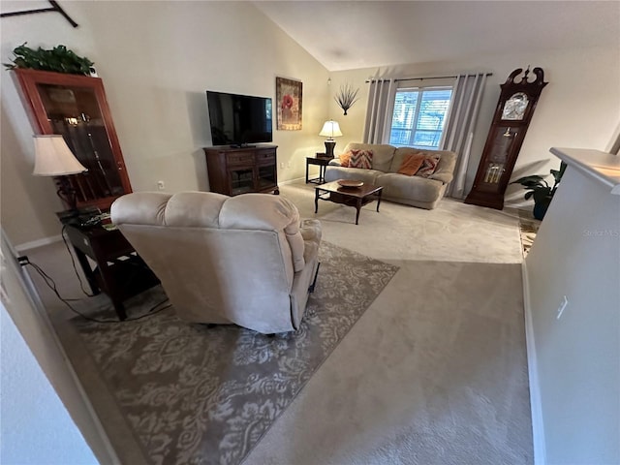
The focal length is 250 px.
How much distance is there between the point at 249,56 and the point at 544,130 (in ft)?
15.3

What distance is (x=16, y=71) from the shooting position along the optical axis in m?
2.13

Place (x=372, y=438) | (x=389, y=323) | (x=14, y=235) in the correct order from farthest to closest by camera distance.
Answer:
1. (x=14, y=235)
2. (x=389, y=323)
3. (x=372, y=438)

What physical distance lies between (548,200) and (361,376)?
3.95 meters

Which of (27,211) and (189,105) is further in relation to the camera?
(189,105)

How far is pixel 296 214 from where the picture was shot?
1245 mm

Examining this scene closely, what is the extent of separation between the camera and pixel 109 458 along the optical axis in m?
0.87

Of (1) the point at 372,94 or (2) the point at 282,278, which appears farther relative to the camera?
(1) the point at 372,94

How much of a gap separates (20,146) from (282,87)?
12.1 ft

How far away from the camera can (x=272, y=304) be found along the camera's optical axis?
1373 millimetres

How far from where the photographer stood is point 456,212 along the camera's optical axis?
3889 mm

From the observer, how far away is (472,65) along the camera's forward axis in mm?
4082

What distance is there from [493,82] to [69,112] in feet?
18.5

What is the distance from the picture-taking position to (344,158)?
4.90m

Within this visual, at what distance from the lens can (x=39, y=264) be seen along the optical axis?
2297 mm

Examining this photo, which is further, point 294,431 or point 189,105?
point 189,105

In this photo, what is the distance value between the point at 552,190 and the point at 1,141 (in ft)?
20.8

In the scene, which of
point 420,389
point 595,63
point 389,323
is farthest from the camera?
point 595,63

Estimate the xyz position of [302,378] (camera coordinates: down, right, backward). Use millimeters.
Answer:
(778, -39, -1342)

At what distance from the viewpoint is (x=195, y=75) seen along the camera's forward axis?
11.3 ft

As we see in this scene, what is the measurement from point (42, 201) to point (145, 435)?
9.20ft

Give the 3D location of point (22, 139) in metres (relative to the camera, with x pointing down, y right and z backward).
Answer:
(-0.87, -2.71, -2.37)

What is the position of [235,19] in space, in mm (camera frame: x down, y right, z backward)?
(-3087, -1076, -3652)
